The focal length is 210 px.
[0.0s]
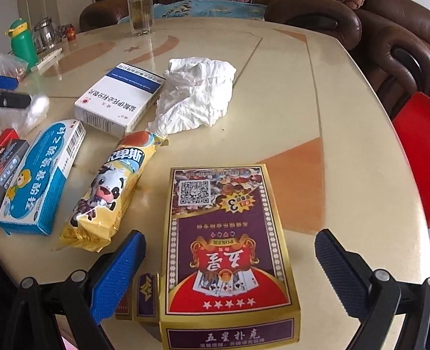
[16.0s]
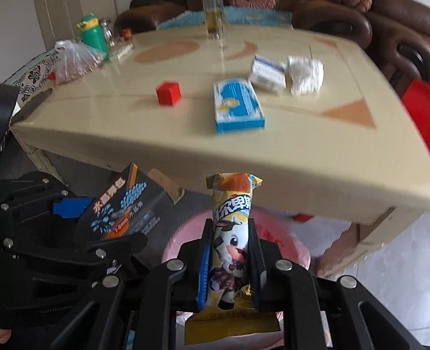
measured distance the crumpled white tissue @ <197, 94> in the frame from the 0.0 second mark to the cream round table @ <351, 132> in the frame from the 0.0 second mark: 6.3 inches
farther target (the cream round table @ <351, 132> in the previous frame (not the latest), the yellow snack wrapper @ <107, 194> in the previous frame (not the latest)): the cream round table
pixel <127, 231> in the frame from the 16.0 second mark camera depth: 5.6 inches
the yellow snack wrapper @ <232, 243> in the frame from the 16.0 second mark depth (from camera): 3.8 inches
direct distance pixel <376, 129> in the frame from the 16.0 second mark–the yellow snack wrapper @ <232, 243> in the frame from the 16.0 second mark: 12.2 inches
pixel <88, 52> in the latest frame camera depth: 21.0 inches
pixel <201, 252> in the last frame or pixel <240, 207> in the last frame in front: pixel <201, 252> in the last frame
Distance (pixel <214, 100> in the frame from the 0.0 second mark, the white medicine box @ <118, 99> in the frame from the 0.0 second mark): 3.5 inches
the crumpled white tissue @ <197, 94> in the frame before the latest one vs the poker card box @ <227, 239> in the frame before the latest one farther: the crumpled white tissue
